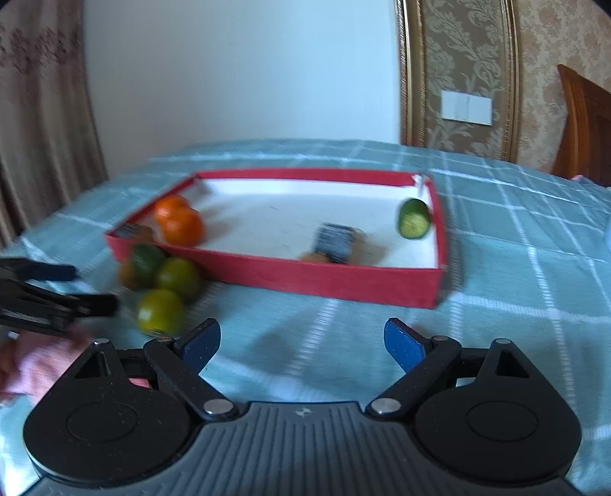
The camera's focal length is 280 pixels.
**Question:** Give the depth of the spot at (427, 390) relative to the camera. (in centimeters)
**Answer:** I'd estimate 6.2cm.

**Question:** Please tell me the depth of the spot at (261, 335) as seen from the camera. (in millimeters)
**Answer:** 177mm.

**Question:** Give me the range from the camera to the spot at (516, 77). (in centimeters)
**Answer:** Close to 57.4cm.

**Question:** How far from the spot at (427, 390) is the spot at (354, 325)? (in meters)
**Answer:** Approximately 0.118m.

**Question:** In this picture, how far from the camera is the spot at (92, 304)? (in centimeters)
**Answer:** Estimated at 17.0cm.

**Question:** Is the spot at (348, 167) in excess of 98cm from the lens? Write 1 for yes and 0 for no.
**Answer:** 0

